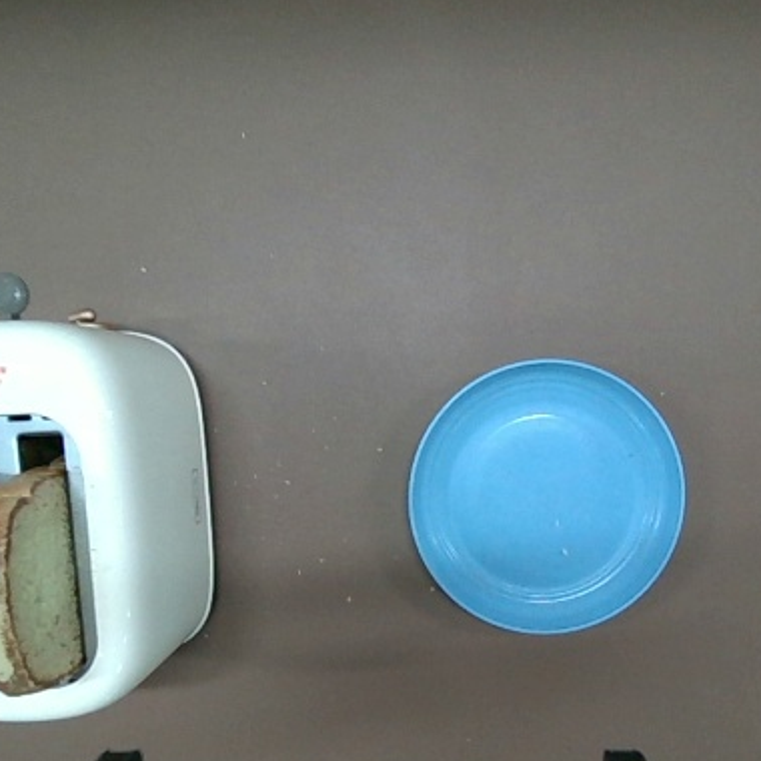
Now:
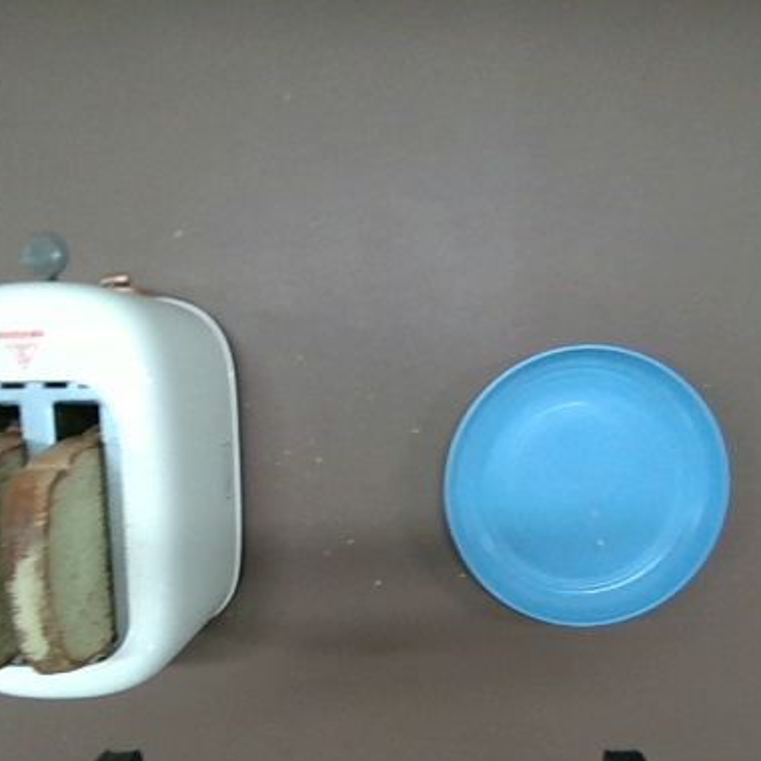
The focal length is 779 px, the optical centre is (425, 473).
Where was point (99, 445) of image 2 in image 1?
[63, 474]
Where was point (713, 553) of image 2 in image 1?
[677, 558]
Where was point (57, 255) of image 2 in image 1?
[19, 294]
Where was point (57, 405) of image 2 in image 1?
[21, 437]
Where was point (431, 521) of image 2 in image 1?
[399, 538]
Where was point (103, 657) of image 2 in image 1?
[72, 679]
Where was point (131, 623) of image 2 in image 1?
[99, 645]
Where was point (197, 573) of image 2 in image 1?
[165, 595]
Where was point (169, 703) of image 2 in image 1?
[150, 726]
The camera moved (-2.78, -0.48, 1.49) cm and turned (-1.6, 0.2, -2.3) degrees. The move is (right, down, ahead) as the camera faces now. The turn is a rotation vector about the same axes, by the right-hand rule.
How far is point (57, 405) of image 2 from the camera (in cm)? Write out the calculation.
Same point in image 1: (21, 437)
Lens distortion: small
With the camera's turn undone = (21, 437) rotated by (1.6, -0.2, 2.3) degrees = (19, 399)
Shift in x = 19 - 57 = -38 px
Pixels from centre = 19 - 425 = -406 px
Depth = (focal length * move right - pixels from centre * move ahead) / shift = (779 * (-2.78) - (-406) * 1.49) / (-38) = (-2165.62 - (-604.94)) / (-38) = -1560.68 / (-38) = 41.1 cm
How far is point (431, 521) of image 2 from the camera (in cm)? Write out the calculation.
Same point in image 1: (399, 538)
Lens distortion: small
With the camera's turn undone = (399, 538) rotated by (1.6, -0.2, 2.3) degrees = (394, 515)
Shift in x = 394 - 431 = -37 px
Pixels from centre = 394 - 425 = -31 px
Depth = (focal length * move right - pixels from centre * move ahead) / shift = (779 * (-2.78) - (-31) * 1.49) / (-37) = (-2165.62 - (-46.19)) / (-37) = -2119.43 / (-37) = 57.3 cm
